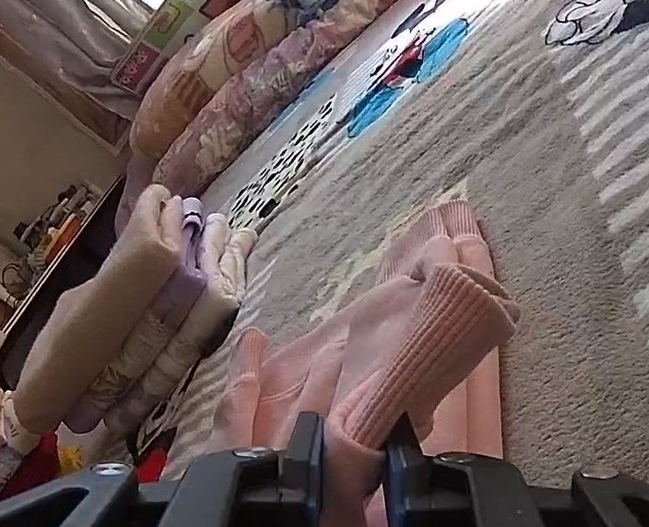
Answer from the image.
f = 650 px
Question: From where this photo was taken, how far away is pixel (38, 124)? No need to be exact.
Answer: Around 82 in.

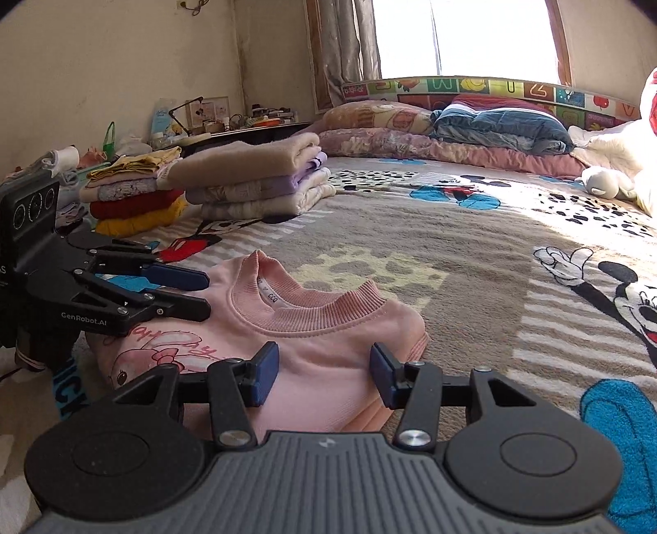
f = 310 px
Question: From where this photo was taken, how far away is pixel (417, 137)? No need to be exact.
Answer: Around 43 in.

